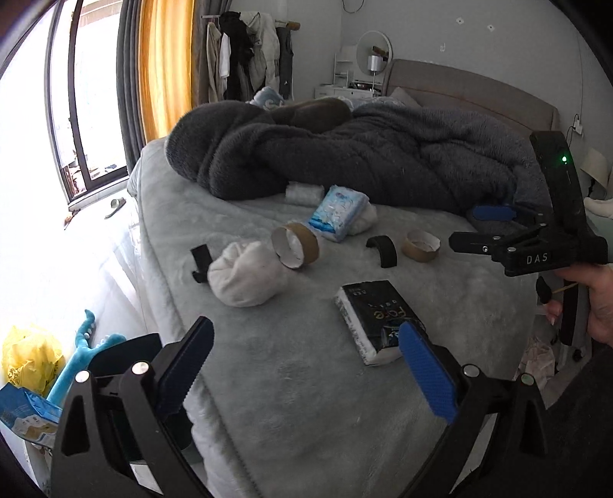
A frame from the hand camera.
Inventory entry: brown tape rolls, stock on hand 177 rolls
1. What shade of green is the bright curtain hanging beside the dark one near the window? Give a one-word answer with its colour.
Yellow
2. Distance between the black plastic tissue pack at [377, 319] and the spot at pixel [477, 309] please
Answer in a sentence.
The distance of the black plastic tissue pack at [377, 319] from the spot at pixel [477, 309] is about 13.6 cm.
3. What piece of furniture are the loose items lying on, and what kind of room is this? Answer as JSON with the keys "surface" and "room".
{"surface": "bed", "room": "bedroom"}
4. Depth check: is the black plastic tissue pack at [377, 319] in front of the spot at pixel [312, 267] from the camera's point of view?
Yes
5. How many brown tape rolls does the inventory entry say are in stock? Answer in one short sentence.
The entry lists 177 rolls in stock.
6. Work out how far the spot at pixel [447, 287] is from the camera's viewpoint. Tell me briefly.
The spot at pixel [447, 287] sits 23.0 cm from the camera.
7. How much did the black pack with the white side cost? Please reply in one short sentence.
I can't tell its price from the photo.
